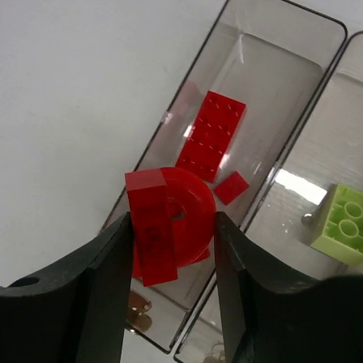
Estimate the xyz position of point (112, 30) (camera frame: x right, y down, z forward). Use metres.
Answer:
(-0.062, -0.134, 0.282)

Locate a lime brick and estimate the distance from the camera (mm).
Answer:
[347, 219], 213 mm

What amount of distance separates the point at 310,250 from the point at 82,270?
20.0cm

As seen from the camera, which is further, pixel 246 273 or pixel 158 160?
pixel 158 160

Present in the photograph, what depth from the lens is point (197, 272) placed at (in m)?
0.256

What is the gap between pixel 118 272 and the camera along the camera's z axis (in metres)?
0.103

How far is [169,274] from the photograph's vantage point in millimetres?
144

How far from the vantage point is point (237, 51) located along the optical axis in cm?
25.8

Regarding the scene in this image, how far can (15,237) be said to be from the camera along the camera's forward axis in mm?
293

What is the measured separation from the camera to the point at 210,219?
14.8 cm

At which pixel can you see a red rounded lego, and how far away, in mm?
[169, 224], 137 mm

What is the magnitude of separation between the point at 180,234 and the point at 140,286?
5.31 inches

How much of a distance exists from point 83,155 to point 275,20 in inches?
7.32

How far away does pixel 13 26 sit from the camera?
0.304 meters

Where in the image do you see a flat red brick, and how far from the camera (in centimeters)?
[211,135], 23.7 centimeters

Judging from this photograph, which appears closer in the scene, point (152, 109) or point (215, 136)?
point (215, 136)

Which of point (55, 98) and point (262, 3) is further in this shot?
point (55, 98)

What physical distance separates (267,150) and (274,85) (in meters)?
0.052

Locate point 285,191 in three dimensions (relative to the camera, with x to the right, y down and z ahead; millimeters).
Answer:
(80, 8, 244)

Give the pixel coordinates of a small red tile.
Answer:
(231, 187)

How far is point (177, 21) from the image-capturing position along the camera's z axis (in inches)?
10.62
